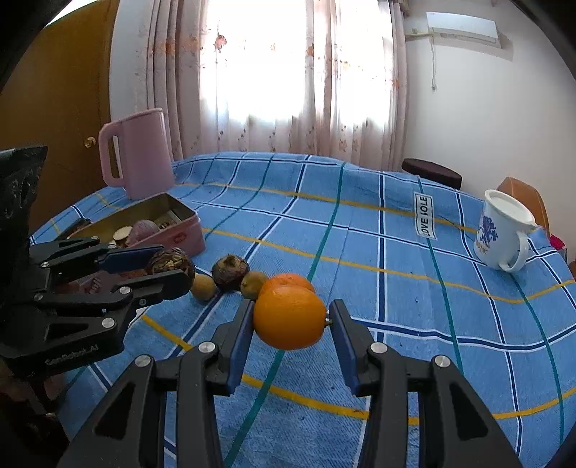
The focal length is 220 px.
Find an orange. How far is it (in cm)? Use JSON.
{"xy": [290, 317], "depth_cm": 10.2}
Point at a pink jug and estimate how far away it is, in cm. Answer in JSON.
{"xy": [135, 155], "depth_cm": 38.7}
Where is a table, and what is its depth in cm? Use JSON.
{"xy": [396, 270], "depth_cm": 23.0}
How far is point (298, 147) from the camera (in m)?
1.380
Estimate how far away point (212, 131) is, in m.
0.995
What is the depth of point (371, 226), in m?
0.314
